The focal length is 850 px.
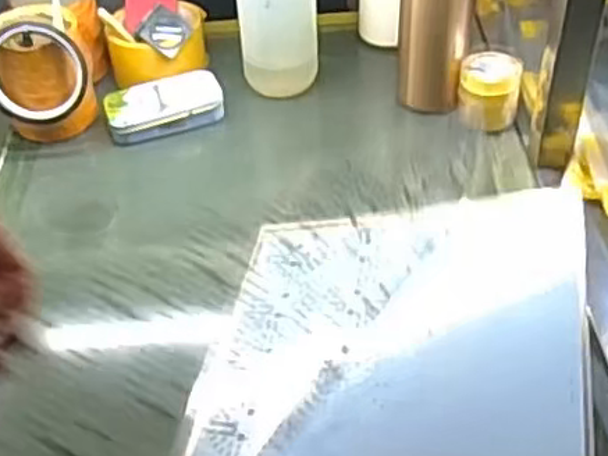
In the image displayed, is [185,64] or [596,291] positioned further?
[185,64]

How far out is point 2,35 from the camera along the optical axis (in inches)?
28.62

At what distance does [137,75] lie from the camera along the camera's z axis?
33.17 inches

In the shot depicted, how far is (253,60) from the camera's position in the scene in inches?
32.51

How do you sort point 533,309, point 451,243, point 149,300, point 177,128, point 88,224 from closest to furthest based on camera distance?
point 149,300, point 533,309, point 451,243, point 88,224, point 177,128

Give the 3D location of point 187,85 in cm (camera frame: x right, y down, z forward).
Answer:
(-11.4, -13.9, 82.1)

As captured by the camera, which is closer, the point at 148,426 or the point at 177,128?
the point at 148,426

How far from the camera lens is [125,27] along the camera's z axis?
843 millimetres

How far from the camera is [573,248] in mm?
577

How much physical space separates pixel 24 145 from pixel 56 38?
0.125 meters

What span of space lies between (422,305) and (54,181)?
384 millimetres

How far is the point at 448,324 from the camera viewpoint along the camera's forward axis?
0.566m

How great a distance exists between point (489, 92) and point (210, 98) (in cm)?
25.5

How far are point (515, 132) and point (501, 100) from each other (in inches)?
1.42

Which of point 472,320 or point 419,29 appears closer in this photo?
point 472,320

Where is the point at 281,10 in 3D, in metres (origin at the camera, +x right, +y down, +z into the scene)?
(-0.021, -0.200, 0.779)

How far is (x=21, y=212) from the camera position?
743 mm

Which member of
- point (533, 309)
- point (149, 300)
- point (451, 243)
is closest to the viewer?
point (149, 300)

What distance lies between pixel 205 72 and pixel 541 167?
1.083 feet

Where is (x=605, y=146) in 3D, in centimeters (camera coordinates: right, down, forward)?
(25.8, -7.0, 75.5)

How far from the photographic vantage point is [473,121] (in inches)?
30.42

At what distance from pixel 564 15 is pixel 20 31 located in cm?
44.9

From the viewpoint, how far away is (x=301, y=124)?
87.2 centimetres
